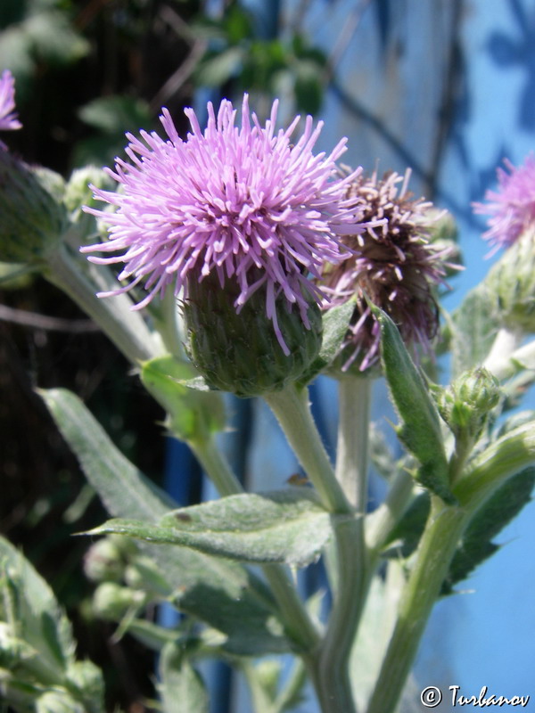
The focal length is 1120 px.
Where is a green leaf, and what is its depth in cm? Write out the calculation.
Pixel: (176, 564)
Edge pixels: (40, 391), (272, 651)
Size in the image = sqrt((272 - 40)^2 + (651 - 391)^2) = 348 px
Actual size ≈ 3.4 cm
Distance from the camera = focal length * actual size / size in the image = 1120 * 3.4 / 348 = 10.9 cm
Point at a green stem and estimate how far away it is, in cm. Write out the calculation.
Pixel: (270, 571)
Edge pixels: (202, 441), (313, 650)
Size in the image = sqrt((313 - 202)^2 + (650 - 441)^2) = 237 px
Actual size ≈ 2.2 cm
Distance from the camera = focal length * actual size / size in the image = 1120 * 2.2 / 237 = 10.4 cm
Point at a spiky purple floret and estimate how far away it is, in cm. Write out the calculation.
Pixel: (227, 209)
Edge pixels: (86, 209), (353, 212)
Size in the image = sqrt((353 - 86)^2 + (212 - 209)^2) = 267 px
Actual size ≈ 2.0 cm
Distance from the camera = focal length * actual size / size in the image = 1120 * 2.0 / 267 = 8.4 cm
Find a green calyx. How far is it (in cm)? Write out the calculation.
Pixel: (246, 339)
Edge pixels: (184, 312), (310, 364)
Size in the image = sqrt((310 - 184)^2 + (364 - 312)^2) = 136 px
Actual size ≈ 1.1 cm
Distance from the camera = focal length * actual size / size in the image = 1120 * 1.1 / 136 = 9.1 cm
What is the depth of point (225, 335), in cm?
8.6
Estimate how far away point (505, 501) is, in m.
0.096
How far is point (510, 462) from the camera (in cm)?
8.5
